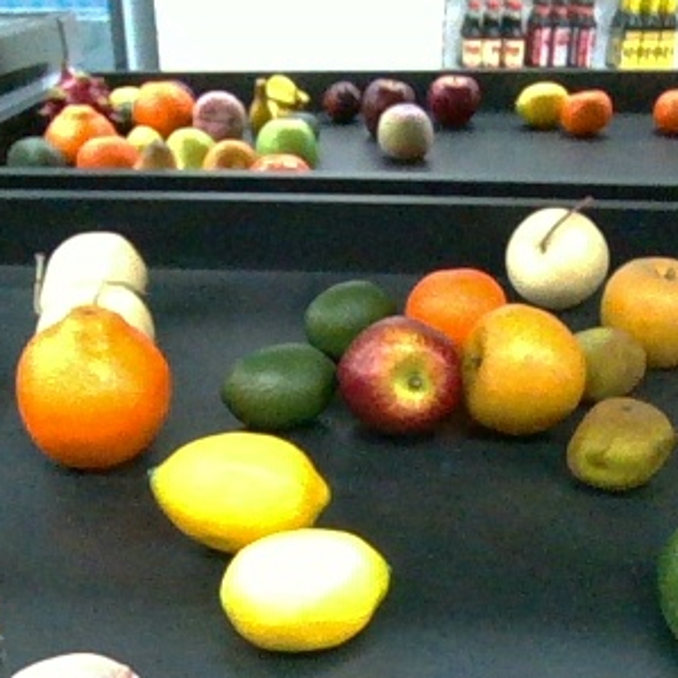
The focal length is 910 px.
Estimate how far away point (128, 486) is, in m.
0.58
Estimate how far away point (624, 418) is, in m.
0.58
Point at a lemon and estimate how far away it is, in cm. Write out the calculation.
Position in the image: (304, 590)
Edges: (221, 590), (388, 590)
Span in pixels = 388 - 221 = 167 px
True span ~ 8.6 cm
Distance = focal length * true span / span in pixels = 910 * 8.6 / 167 = 46.9 cm
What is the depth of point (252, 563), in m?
0.45
